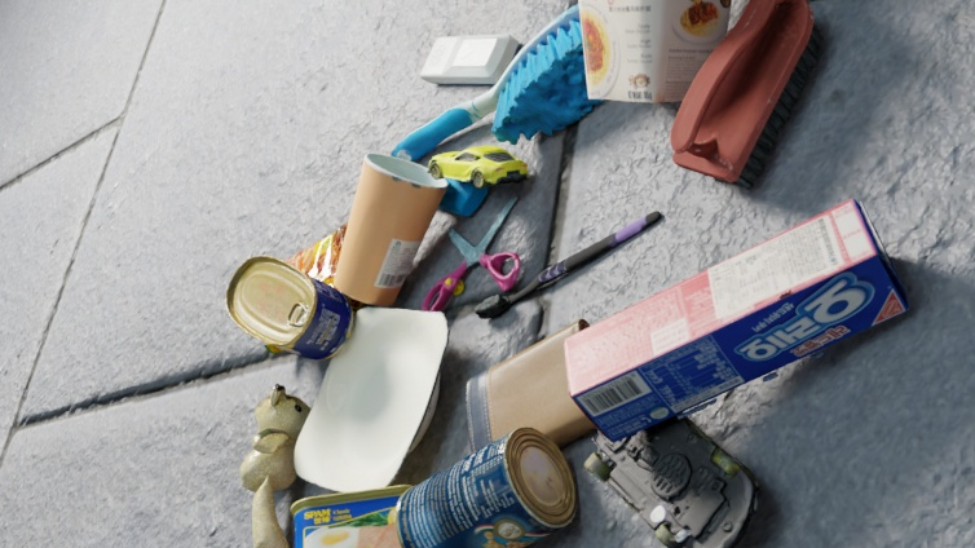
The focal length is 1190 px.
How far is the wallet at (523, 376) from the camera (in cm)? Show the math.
Endpoints: (570, 324), (570, 443)
Real span ≈ 8.8 cm
Span in pixels = 443 - 324 = 119 px
Distance = focal length × real span / span in pixels = 1190 × 8.8 / 119 = 88.0 cm
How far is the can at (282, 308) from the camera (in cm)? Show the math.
Endpoints: (229, 282), (345, 341)
Real span ≈ 11.9 cm
Span in pixels = √((345 - 229)² + (341 - 282)²) = 130 px
Distance = focal length × real span / span in pixels = 1190 × 11.9 / 130 = 108.9 cm
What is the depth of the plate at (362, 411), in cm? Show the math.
Endpoints: (412, 309), (336, 492)
Real span ≈ 16.8 cm
Span in pixels = √((412 - 336)² + (492 - 309)²) = 198 px
Distance = focal length × real span / span in pixels = 1190 × 16.8 / 198 = 101.0 cm
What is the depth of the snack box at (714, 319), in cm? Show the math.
Endpoints: (570, 395), (884, 252)
Real span ≈ 21.1 cm
Span in pixels = √((884 - 570)² + (395 - 252)²) = 345 px
Distance = focal length × real span / span in pixels = 1190 × 21.1 / 345 = 72.8 cm
